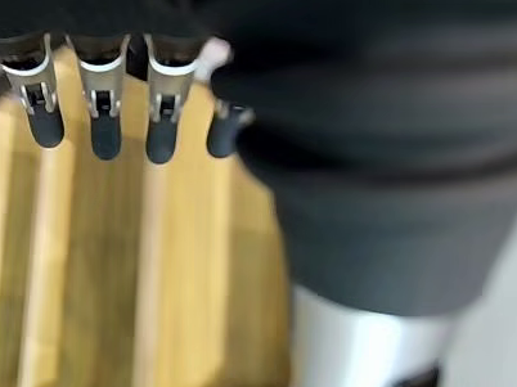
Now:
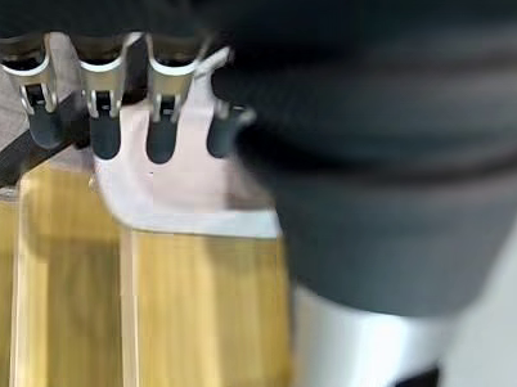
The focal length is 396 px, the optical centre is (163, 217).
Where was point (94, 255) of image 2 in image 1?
hidden
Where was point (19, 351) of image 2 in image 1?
[43, 216]
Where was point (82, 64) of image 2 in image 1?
on the gripper
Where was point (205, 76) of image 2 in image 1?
out of view
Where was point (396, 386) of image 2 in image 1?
on the gripper
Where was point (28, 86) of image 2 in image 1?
on the gripper
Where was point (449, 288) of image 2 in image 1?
on the gripper
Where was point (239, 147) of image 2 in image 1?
on the gripper
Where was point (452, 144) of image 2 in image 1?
on the gripper
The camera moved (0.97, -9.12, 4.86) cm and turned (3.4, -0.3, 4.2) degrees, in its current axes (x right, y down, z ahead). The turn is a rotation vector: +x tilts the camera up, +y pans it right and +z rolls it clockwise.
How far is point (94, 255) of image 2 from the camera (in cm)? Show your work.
In image 1: hidden, so can't triangulate
Estimated depth ≈ 42.4 cm
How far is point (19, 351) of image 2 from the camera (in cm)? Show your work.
In image 1: (43, 216)
Lens distortion: small
Corrected for the turn = (43, 216) rotated by (-3.4, 0.3, -4.2) degrees = (46, 248)
Disparity in y = 248 - 351 = -103 px
Pixels from centre = 248 - 217 = 31 px
Depth = (focal length · move down - pixels from centre · move ahead) / disparity = (396 · (-9.12) - 31 · 4.86) / (-103) = (-3611.52 - 150.66) / (-103) = -3762.18 / (-103) = 36.5 cm
